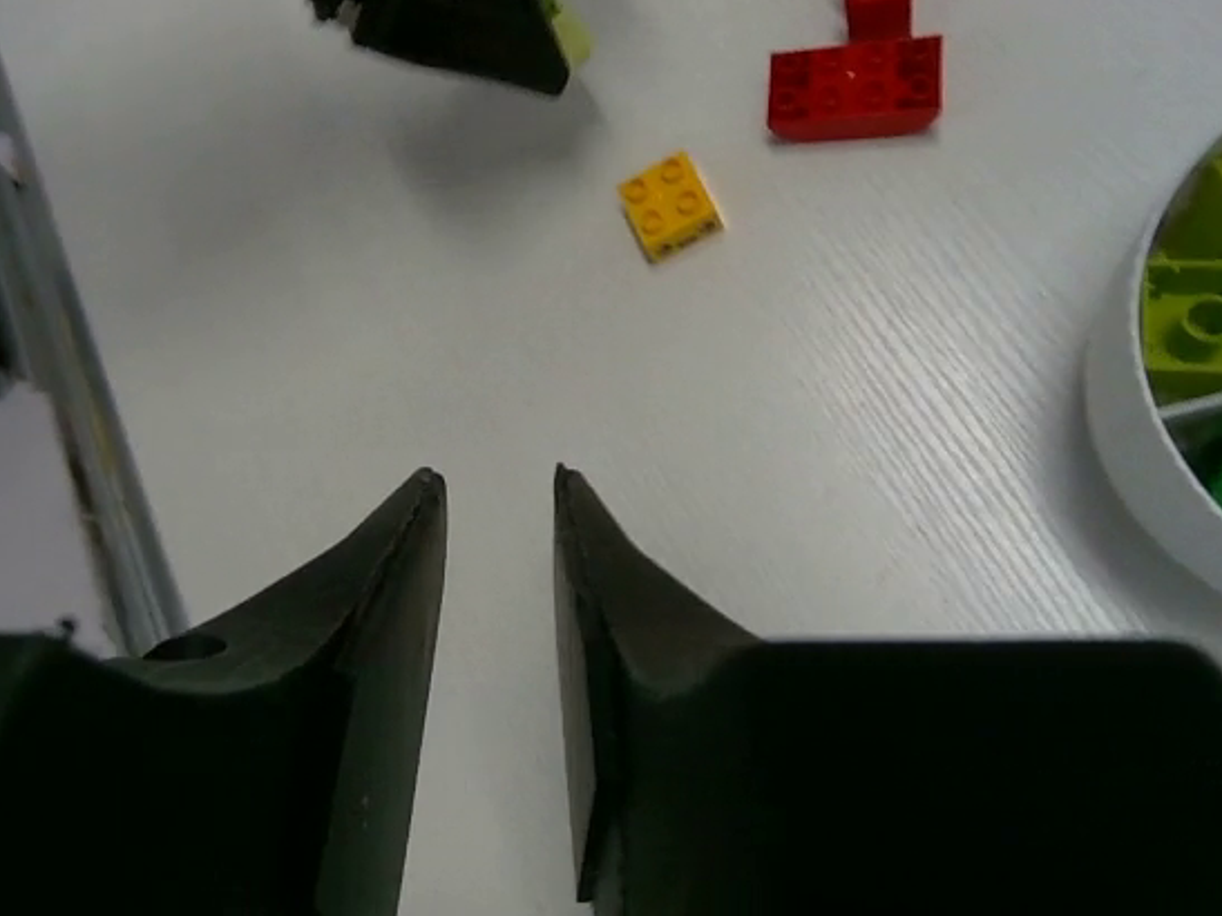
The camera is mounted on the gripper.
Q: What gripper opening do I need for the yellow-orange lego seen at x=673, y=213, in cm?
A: 3.2
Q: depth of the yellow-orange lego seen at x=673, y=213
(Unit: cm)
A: 34.9
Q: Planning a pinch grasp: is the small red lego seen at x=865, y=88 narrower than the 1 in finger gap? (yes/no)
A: No.
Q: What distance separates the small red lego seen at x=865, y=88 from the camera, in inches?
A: 13.0
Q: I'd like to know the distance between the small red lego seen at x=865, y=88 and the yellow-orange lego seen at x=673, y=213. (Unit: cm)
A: 8.5
